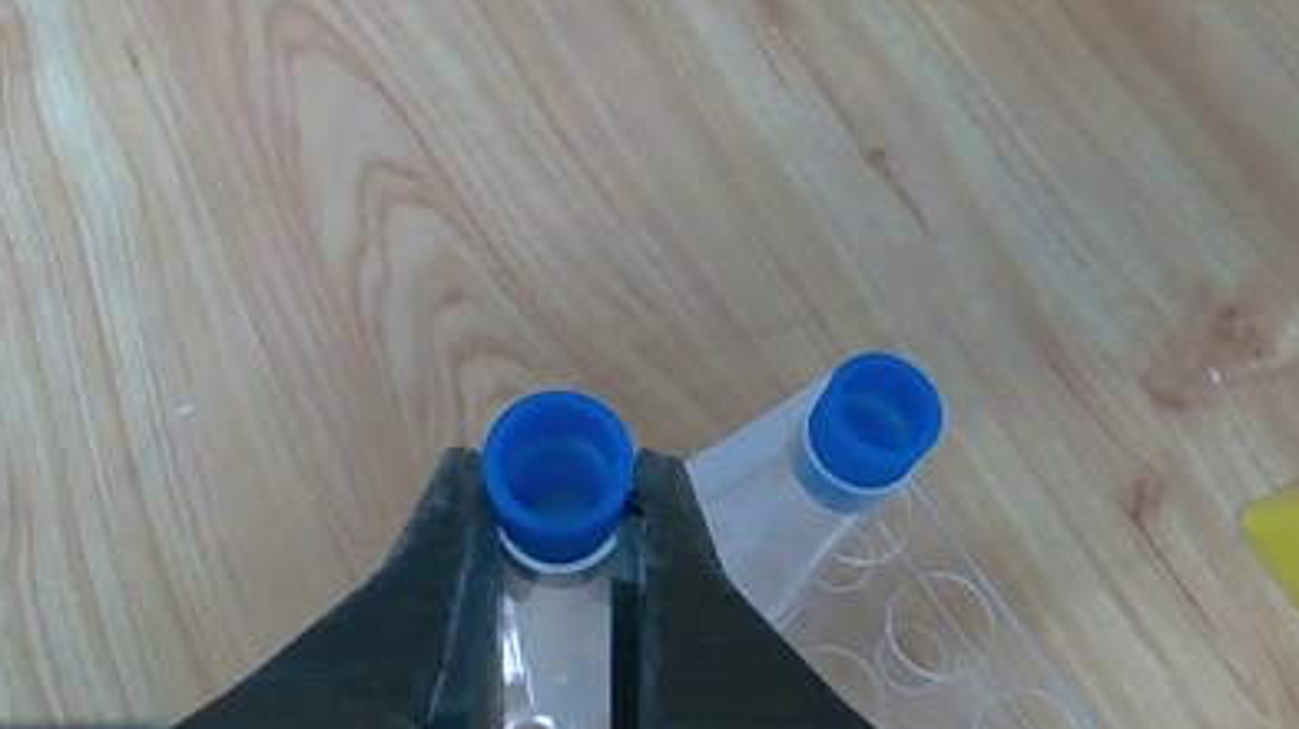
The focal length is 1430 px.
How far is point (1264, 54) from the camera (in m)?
0.270
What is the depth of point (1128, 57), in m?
0.270
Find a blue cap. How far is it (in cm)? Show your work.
Pixel: (561, 455)
Edge pixels: (560, 392), (560, 564)
Span in pixels = 564 - 392 = 172 px
Physical span ≈ 1.5 cm
Distance from the camera = focal length * physical span / span in pixels = 1430 * 1.5 / 172 = 12.5 cm
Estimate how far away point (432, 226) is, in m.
0.259
